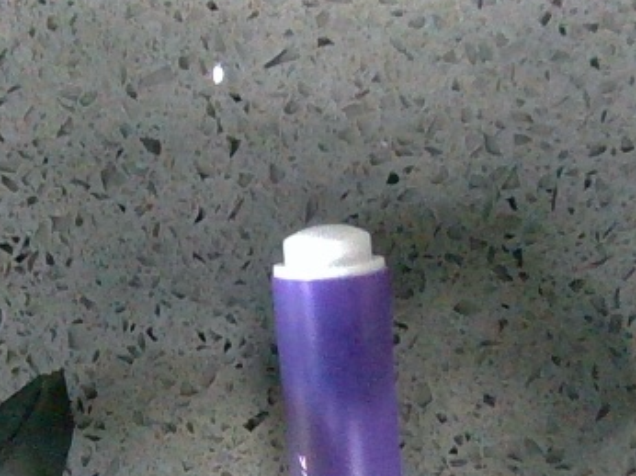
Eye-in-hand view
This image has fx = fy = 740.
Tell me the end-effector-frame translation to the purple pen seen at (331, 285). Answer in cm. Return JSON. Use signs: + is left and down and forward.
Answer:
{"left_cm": 0.3, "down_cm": -1.9, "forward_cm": 0.1}
